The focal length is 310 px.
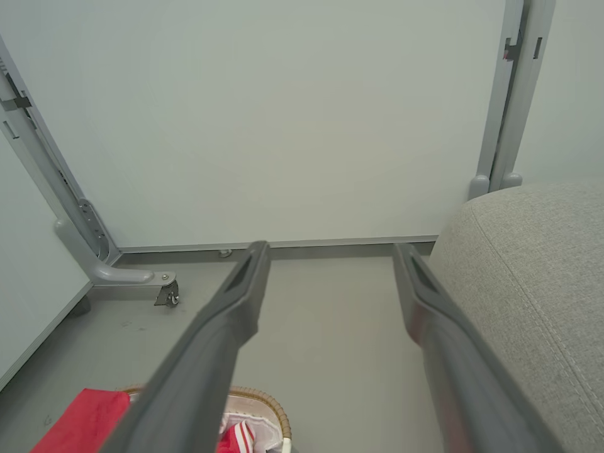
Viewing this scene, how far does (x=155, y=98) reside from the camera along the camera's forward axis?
0.646 m

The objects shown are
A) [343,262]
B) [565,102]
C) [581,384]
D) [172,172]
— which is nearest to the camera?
[581,384]

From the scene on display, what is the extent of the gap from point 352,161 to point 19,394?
850 mm

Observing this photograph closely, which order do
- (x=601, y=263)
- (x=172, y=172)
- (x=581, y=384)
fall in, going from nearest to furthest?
(x=581, y=384) < (x=601, y=263) < (x=172, y=172)

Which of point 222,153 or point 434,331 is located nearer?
point 434,331

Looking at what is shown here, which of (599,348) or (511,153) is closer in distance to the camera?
(599,348)

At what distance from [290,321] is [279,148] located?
38.5 centimetres

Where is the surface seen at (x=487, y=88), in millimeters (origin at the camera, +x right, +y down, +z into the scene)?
(354, -264, 559)

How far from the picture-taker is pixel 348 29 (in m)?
0.537

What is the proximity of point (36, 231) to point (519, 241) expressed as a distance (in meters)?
0.847

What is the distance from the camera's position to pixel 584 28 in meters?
0.482

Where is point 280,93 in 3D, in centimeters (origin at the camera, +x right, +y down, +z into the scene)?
(-4.1, -26.4, 61.2)

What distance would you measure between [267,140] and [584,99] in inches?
24.78

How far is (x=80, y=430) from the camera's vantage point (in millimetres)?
376

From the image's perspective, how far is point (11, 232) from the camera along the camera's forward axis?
598 millimetres

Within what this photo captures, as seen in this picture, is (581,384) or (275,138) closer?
(581,384)

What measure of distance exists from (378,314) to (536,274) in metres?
0.428

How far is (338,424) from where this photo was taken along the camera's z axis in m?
0.500

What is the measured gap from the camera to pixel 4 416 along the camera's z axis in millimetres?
595

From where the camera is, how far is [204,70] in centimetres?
60.5

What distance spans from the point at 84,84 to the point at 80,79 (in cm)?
1.1

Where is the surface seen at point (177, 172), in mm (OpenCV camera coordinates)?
(-291, -127, 736)

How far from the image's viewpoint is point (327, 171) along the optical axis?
69.1 centimetres
